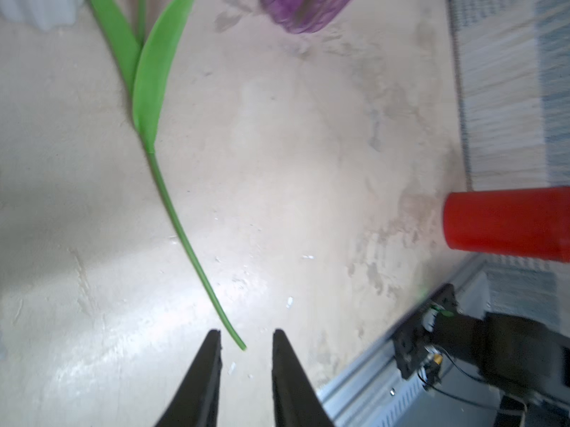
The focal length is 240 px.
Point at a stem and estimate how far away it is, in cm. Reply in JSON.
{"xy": [150, 154], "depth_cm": 17.7}
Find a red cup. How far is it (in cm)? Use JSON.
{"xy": [520, 223], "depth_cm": 36.7}
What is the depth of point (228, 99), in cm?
21.6
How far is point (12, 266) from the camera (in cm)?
13.9
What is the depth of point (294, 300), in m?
0.25
